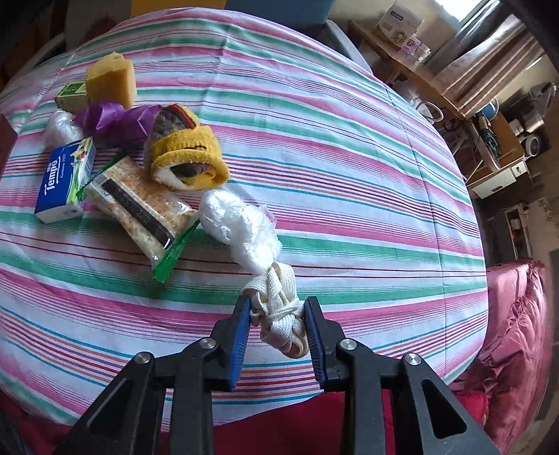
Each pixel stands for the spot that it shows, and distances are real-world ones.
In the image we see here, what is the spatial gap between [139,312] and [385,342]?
221 mm

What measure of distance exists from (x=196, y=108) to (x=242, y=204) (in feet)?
0.500

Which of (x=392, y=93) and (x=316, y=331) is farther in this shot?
(x=392, y=93)

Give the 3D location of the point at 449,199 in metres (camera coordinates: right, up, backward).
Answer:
(0.310, 0.057, -0.309)

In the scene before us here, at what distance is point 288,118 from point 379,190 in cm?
13.9

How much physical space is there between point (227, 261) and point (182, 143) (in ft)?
0.313

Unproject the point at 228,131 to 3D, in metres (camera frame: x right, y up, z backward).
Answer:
(-0.052, 0.101, -0.209)

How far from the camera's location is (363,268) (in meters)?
0.197

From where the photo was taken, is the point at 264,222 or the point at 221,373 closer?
the point at 221,373

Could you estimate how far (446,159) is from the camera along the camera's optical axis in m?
0.370

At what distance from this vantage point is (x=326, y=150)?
0.239 meters

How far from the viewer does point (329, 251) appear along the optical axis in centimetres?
19.2

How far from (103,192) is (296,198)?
16.8 centimetres

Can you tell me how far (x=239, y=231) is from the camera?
134 millimetres

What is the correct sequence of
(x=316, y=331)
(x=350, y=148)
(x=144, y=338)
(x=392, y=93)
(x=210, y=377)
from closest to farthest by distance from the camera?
(x=210, y=377) < (x=316, y=331) < (x=144, y=338) < (x=350, y=148) < (x=392, y=93)

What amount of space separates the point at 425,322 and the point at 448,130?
159.9 cm

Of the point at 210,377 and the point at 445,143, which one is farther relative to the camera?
the point at 445,143

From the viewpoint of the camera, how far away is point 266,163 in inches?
8.15

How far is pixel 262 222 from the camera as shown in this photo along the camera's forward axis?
14.5 cm

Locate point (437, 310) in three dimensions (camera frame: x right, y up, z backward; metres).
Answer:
(0.206, -0.102, -0.214)

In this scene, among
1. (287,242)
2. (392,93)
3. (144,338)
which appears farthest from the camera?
(392,93)

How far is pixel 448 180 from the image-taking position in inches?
13.24

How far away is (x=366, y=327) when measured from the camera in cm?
17.6
